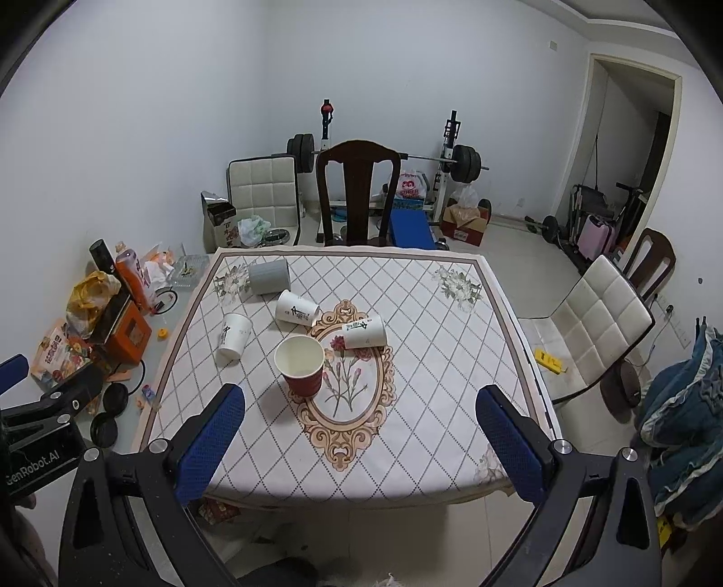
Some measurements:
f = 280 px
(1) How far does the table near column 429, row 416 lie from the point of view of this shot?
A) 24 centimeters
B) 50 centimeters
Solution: B)
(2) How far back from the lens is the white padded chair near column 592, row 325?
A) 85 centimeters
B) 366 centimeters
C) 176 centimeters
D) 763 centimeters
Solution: A)
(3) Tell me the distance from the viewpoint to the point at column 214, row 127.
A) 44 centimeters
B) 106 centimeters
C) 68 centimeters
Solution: B)
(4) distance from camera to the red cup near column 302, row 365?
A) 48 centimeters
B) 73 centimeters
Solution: A)
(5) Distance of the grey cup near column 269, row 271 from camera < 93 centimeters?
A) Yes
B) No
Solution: A)
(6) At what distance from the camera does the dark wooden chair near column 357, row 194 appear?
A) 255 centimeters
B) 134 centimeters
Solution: B)
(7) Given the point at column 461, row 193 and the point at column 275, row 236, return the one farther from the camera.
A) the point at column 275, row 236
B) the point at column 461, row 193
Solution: B)
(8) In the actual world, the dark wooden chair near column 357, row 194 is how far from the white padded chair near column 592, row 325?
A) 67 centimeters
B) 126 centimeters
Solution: B)
